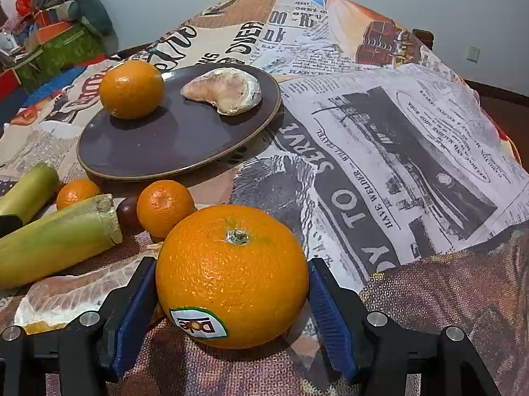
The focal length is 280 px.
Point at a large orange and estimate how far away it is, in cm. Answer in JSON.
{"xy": [232, 275], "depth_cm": 9.3}
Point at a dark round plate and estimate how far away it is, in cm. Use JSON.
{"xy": [166, 147], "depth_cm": 23.3}
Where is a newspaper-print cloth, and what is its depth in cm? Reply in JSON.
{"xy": [398, 147], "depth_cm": 19.4}
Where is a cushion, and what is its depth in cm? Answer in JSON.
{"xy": [90, 4], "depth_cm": 121.2}
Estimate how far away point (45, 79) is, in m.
1.279
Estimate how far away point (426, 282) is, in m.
0.125
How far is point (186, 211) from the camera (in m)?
0.155
